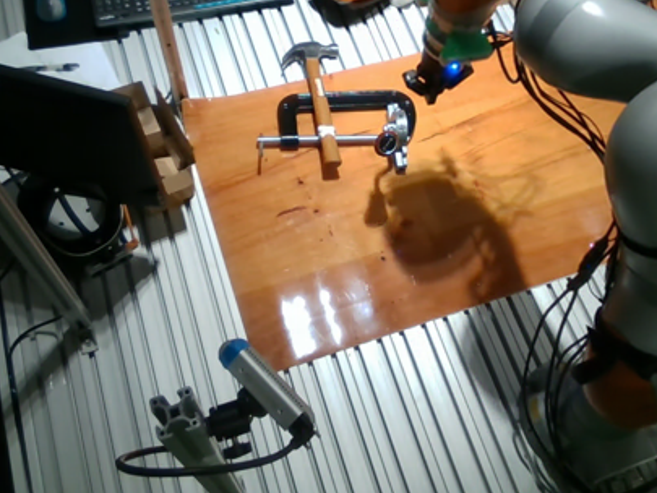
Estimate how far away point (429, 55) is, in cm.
118.4
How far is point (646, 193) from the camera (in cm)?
74.9
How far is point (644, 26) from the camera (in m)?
0.823
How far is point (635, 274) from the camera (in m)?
0.885
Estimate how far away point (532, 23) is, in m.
0.867
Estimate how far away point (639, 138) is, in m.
0.740
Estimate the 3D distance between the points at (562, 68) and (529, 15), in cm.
7.6
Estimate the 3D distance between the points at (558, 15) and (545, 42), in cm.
3.4
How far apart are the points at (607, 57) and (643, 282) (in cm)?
27.0
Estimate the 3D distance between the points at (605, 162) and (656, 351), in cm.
26.9
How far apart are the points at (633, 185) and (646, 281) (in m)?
0.171
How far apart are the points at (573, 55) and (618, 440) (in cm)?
51.8
